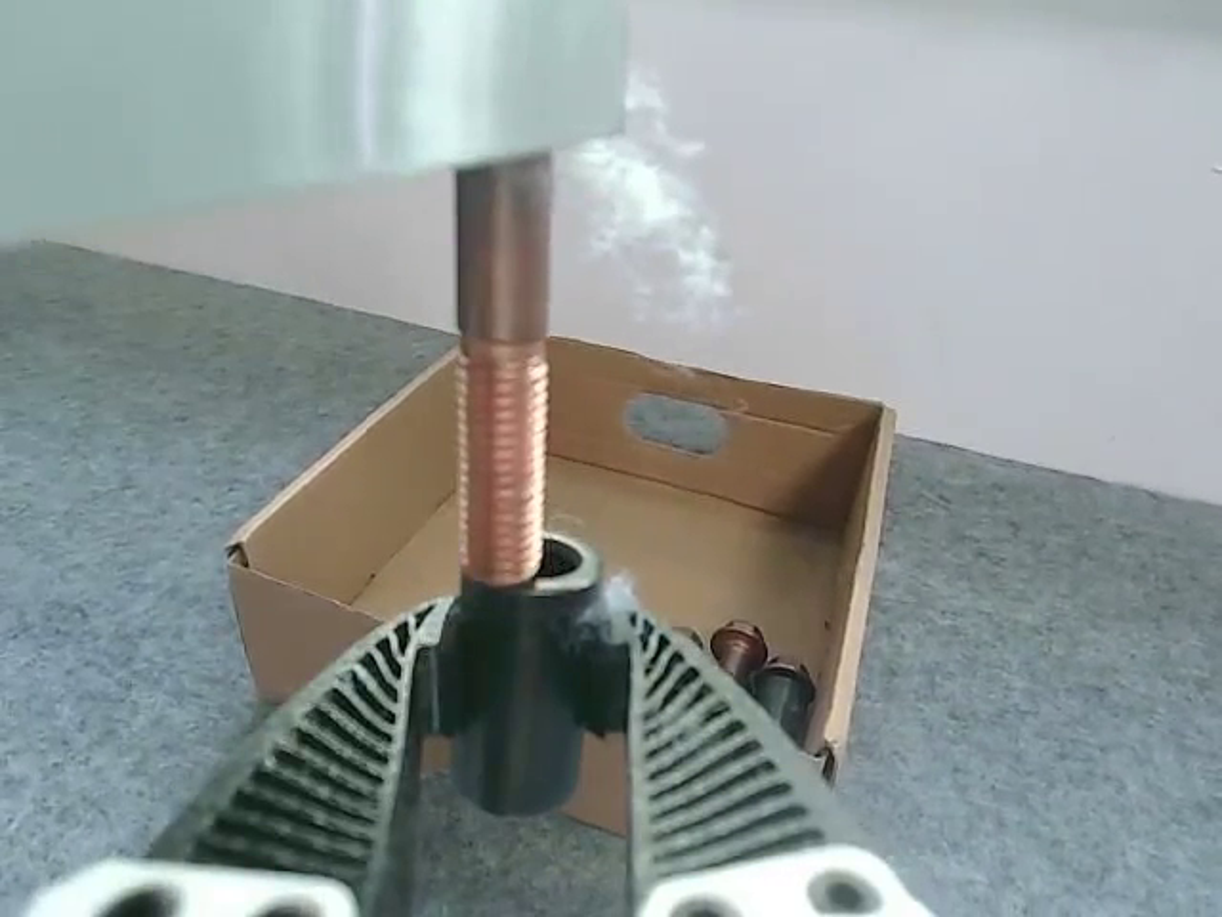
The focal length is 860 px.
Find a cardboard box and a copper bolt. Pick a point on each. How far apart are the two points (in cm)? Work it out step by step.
Cardboard box: at (753, 524), depth ≈ 39.7 cm
Copper bolt: at (503, 214), depth ≈ 8.9 cm
Gap in the image plane ≈ 10.0 cm
Depth gap = 39.7 − 8.9 = 30.8 cm
Distance = √(gap in the image plane² + depth gap²) = √(10.0² + 30.8²) = 32.4 cm
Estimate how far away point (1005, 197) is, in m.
0.403
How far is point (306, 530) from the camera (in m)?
0.299
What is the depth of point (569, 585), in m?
0.111
